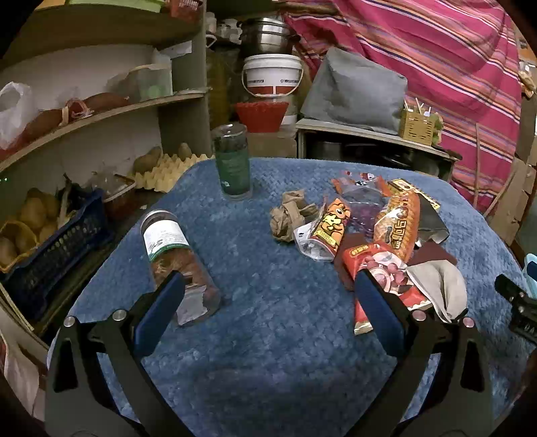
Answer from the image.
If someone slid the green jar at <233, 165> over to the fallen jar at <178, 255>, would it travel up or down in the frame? Down
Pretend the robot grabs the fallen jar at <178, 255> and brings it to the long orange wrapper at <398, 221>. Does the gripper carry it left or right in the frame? Right
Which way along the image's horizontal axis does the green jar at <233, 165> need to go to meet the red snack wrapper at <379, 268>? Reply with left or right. Right
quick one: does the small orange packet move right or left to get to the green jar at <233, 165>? Left
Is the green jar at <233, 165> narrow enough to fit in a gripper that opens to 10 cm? Yes
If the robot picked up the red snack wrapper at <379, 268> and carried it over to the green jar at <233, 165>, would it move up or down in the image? Up
